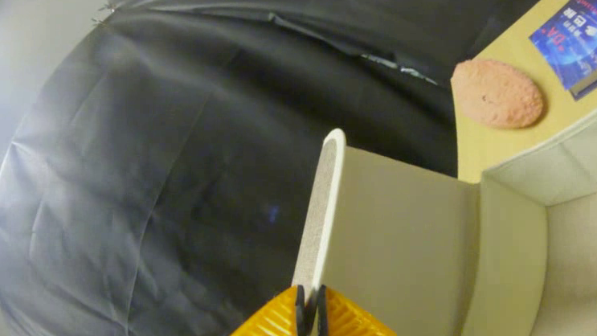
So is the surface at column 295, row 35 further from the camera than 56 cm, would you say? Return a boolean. True
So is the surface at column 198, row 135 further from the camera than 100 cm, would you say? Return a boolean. False
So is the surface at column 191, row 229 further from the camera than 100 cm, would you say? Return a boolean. False
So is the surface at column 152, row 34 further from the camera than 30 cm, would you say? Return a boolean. True
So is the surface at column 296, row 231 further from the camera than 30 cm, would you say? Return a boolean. True
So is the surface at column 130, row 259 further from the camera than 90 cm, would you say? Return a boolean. False
